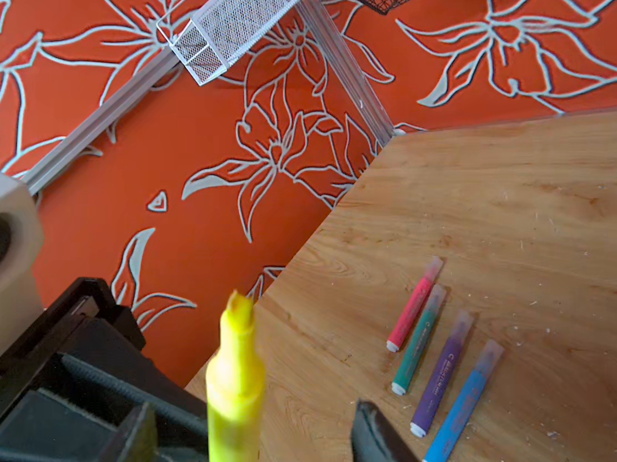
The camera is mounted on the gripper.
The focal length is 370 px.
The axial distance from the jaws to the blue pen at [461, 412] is 166mm.
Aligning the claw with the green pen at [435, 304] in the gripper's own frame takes 223mm right and 212mm down.
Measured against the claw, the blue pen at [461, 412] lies right.
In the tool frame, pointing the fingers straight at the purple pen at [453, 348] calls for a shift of 215mm right and 213mm down.
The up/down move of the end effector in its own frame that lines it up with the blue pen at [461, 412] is 227mm down.
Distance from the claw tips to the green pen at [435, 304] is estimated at 422mm.
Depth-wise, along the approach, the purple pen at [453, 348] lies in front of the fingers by 226mm.
